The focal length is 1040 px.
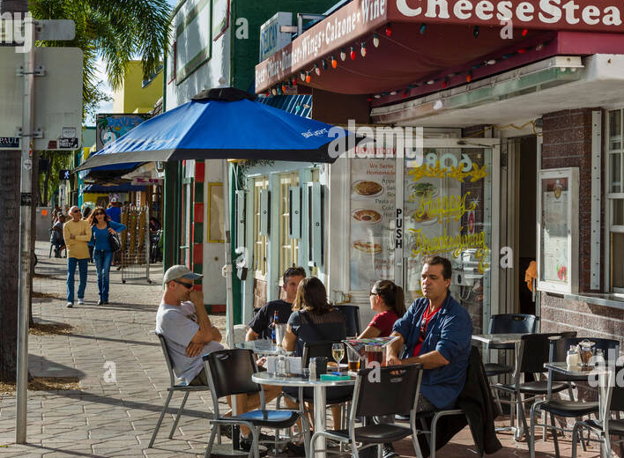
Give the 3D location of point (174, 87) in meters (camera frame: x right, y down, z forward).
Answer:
(-3.44, -3.54, 26.09)

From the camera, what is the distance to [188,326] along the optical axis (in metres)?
8.60

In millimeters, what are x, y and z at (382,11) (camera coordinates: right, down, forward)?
(444, -1379, 6526)

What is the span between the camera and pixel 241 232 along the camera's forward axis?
58.5 ft

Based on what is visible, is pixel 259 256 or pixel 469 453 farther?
pixel 259 256

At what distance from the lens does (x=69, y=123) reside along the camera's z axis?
8.28 meters

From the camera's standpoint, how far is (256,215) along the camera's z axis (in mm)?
16764

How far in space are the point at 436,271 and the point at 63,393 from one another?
17.0 feet

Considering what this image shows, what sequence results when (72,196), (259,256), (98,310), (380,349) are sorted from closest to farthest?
(380,349)
(259,256)
(98,310)
(72,196)

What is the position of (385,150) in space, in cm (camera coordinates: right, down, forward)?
(79, -85, 1112)

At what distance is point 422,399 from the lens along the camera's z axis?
7250 millimetres

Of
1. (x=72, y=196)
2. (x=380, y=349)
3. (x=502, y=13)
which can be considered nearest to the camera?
(x=502, y=13)

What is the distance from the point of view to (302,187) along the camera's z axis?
13.1 metres

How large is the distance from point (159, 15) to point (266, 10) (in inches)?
165

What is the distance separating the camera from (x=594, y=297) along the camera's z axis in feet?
26.8

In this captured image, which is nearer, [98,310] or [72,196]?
[98,310]

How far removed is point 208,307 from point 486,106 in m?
12.0

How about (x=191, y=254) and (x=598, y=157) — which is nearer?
(x=598, y=157)

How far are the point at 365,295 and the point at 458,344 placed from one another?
166 inches

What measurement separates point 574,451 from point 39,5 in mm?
16052

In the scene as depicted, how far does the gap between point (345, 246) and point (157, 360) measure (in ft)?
11.0

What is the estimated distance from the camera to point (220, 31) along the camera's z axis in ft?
58.0

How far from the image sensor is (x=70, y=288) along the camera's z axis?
795 inches
